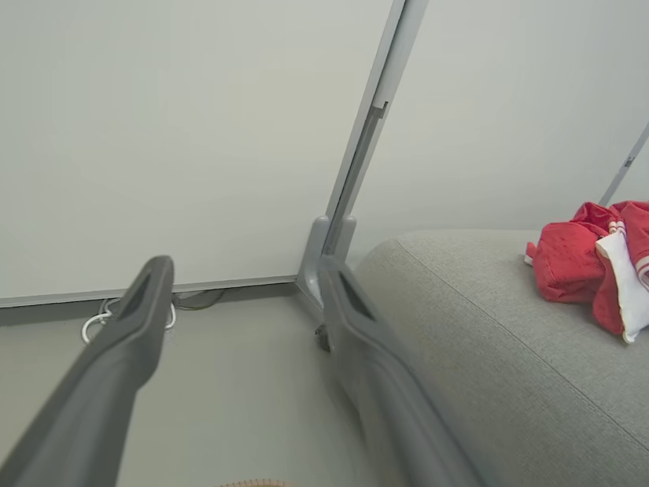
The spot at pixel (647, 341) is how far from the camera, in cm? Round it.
47
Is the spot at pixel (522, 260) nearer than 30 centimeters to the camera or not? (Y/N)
N.
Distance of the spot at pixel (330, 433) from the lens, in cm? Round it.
68
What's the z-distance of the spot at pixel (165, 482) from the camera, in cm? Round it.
51
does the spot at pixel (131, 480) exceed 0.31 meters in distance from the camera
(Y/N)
Y.
